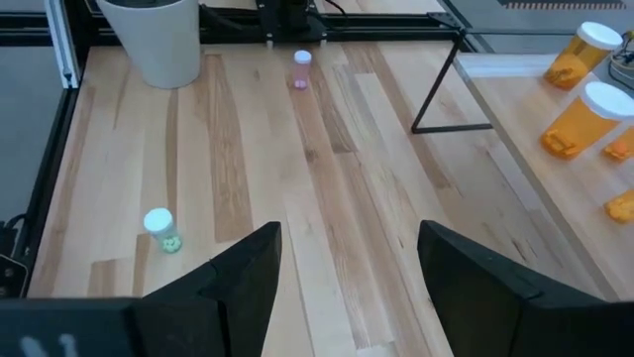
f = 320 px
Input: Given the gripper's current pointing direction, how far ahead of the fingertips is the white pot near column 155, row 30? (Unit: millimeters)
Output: Around 368 mm to go.
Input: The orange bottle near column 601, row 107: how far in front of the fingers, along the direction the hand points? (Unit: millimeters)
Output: 188 mm.
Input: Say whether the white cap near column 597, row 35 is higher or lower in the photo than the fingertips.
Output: The white cap near column 597, row 35 is higher in the photo.
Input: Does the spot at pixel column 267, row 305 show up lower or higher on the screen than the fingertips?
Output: The spot at pixel column 267, row 305 is lower in the picture.
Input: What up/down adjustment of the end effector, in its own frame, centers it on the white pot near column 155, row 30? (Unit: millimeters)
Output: The TCP, moving up or down in the end effector's frame to center on the white pot near column 155, row 30, needs to go 94 mm up.
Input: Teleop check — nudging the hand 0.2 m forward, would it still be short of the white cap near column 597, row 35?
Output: yes
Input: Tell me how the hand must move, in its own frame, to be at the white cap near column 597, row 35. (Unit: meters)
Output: It's 0.299 m to the right, 0.083 m up and 0.297 m forward.
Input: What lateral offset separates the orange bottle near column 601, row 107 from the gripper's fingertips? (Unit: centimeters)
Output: About 23.5 cm to the right, I think.
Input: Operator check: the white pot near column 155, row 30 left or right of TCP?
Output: Left, judging by the image.
